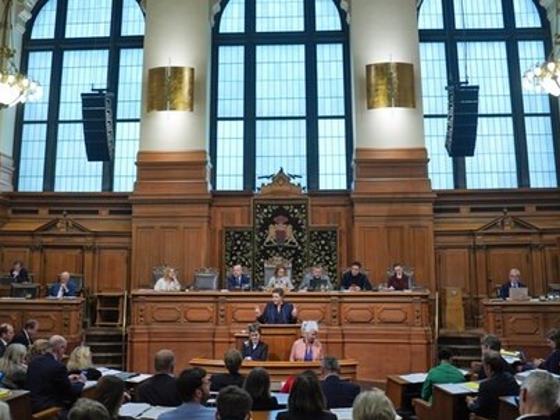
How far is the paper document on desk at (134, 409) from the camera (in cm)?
433.2
